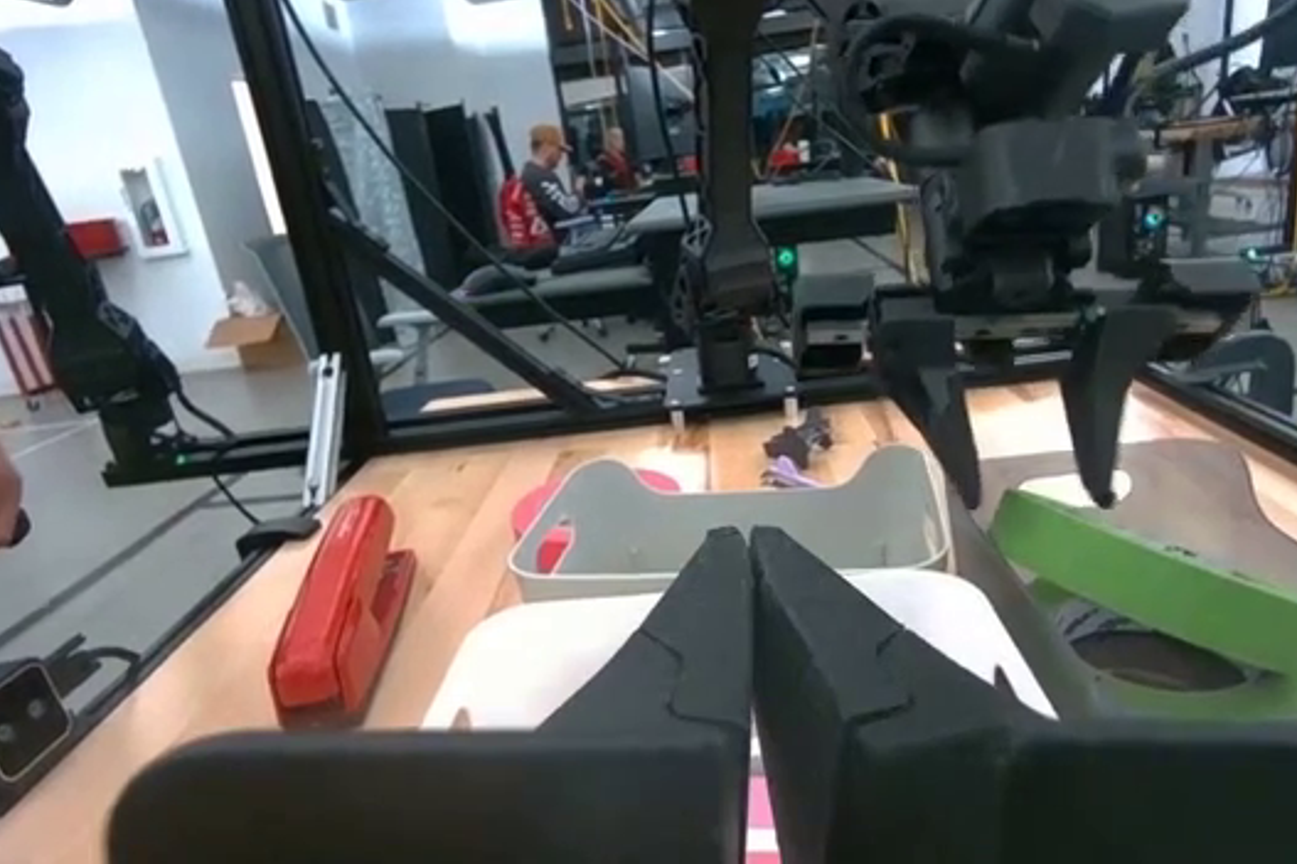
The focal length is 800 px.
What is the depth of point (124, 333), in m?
0.747
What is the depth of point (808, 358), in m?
0.371
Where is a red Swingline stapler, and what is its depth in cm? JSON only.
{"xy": [343, 619], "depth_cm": 41.0}
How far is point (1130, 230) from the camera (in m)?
4.329
